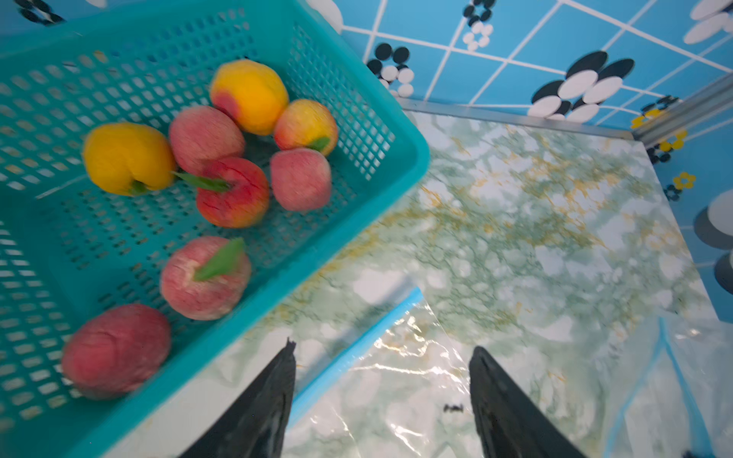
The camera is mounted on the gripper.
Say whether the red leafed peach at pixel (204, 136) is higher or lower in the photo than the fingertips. Higher
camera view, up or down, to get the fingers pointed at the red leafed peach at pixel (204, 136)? Up
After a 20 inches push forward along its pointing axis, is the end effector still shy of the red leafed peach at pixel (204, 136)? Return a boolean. False
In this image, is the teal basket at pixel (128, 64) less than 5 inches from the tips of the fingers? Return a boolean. False
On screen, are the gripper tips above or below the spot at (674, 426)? Above
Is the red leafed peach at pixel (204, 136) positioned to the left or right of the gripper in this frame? Left
